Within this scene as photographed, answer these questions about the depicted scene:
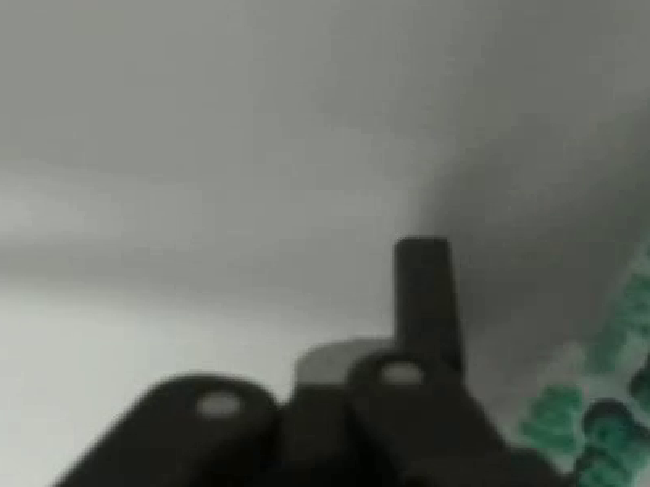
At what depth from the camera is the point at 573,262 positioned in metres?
0.170

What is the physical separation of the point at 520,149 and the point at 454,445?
70 millimetres

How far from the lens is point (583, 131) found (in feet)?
0.550

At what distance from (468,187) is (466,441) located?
0.210 ft

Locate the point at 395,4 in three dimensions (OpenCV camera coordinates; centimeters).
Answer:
(1.0, -3.3, 16.5)

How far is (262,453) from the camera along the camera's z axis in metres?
0.114

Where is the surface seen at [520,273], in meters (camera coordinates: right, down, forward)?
(0.028, 0.004, 0.170)

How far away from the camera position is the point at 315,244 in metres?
0.169

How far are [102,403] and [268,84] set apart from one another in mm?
51

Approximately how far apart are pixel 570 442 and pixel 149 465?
0.056 m

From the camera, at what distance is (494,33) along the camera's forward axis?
6.52 inches

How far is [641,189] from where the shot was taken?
0.169 metres

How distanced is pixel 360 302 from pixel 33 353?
0.047m

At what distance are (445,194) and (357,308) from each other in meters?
0.021

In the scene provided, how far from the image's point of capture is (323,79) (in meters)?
0.166

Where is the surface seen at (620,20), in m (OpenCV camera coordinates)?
(0.042, -0.032, 0.166)

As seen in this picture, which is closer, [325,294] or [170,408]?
[170,408]

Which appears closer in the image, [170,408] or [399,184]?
[170,408]

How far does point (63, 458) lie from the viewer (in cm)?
17.2

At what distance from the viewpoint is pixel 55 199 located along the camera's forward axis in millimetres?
167

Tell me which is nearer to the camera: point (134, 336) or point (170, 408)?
point (170, 408)
